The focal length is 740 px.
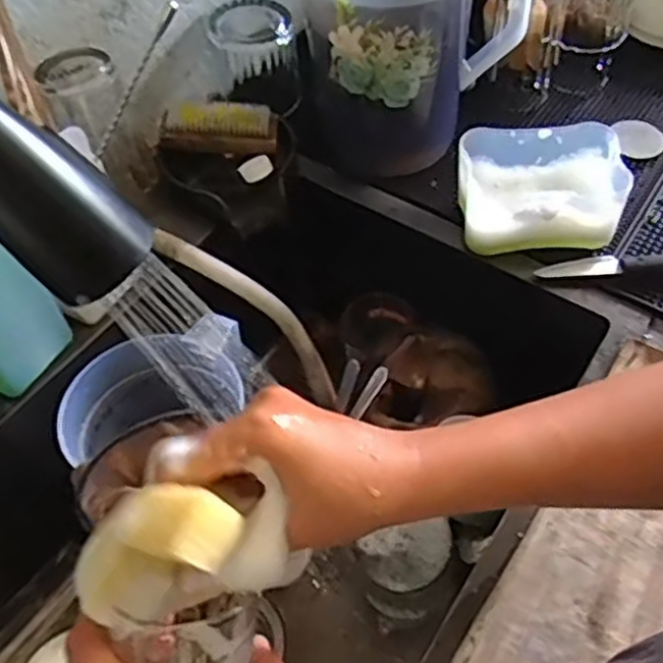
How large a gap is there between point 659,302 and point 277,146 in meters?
0.373

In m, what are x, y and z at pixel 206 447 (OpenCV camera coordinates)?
(-0.053, 0.049, 0.330)

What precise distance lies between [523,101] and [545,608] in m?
0.520

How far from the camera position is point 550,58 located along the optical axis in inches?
29.70

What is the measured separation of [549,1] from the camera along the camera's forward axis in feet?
2.393

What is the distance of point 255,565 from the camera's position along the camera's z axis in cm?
34.1

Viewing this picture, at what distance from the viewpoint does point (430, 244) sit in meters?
0.675

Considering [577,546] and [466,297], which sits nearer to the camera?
[577,546]

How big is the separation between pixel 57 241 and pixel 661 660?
290 millimetres

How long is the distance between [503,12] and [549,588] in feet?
1.762

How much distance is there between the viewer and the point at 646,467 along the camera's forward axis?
353 mm

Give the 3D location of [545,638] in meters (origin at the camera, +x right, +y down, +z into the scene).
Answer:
(0.135, 0.191, 0.463)

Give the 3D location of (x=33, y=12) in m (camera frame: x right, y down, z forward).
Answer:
(-0.230, -0.249, 0.595)

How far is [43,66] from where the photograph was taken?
23.97 inches

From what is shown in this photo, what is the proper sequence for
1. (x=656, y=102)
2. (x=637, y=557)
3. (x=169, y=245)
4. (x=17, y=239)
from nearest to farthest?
(x=17, y=239) < (x=637, y=557) < (x=169, y=245) < (x=656, y=102)

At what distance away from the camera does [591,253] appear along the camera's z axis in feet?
2.090

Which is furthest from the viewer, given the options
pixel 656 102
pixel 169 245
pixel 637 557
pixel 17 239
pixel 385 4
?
pixel 656 102

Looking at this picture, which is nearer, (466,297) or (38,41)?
(38,41)

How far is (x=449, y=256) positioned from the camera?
671mm

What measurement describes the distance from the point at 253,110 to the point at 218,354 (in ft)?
0.791

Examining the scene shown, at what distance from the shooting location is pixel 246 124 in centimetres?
69.4

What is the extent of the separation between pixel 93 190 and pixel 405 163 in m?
0.437

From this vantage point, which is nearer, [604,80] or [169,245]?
[169,245]
